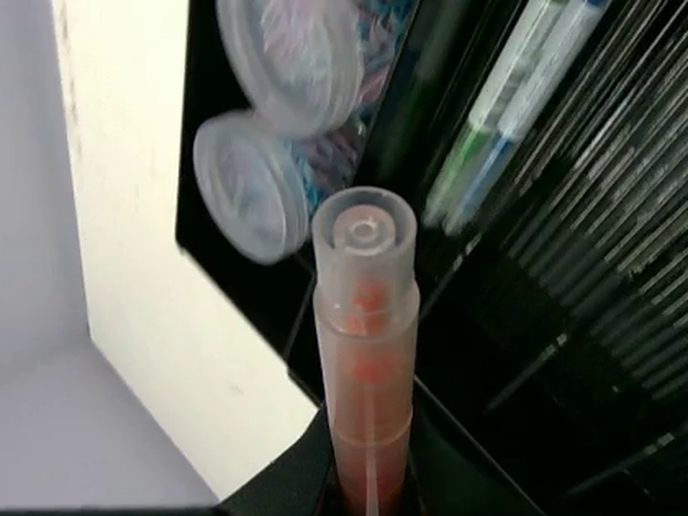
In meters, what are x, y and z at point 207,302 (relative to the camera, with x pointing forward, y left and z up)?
(0.495, 0.103, -0.034)

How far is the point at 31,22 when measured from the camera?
48.5cm

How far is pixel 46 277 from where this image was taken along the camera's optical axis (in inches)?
28.79

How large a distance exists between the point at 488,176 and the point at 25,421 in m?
0.78

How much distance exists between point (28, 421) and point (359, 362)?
853mm

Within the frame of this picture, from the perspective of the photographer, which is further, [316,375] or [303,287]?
[303,287]

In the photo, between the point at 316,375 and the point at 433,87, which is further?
the point at 316,375

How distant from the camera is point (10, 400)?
0.83m

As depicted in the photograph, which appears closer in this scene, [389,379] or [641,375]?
[389,379]

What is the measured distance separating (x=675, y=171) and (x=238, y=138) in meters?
0.15

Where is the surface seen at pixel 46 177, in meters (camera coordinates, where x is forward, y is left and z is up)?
(0.614, 0.273, 0.073)

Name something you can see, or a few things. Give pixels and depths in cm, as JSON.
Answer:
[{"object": "pen", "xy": [366, 334], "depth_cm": 8.8}, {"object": "tubs", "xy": [289, 41], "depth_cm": 20.3}]

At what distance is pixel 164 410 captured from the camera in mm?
752

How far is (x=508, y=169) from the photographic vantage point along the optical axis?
8.58 inches

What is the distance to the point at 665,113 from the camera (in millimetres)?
172

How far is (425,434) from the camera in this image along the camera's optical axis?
111 mm

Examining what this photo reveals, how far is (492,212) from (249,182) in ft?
0.31

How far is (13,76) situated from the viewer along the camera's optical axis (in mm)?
508
